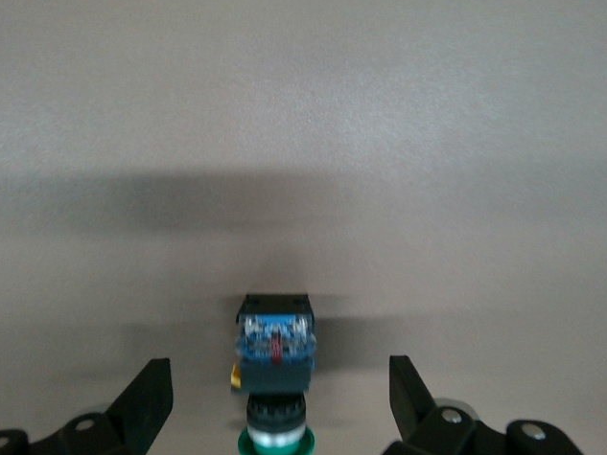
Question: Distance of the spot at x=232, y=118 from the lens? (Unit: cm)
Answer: 17.1

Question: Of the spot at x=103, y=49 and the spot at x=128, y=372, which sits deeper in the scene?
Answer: spot at x=128, y=372

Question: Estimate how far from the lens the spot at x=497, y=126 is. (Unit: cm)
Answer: 17.2

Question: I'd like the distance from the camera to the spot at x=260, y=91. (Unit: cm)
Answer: 16.9

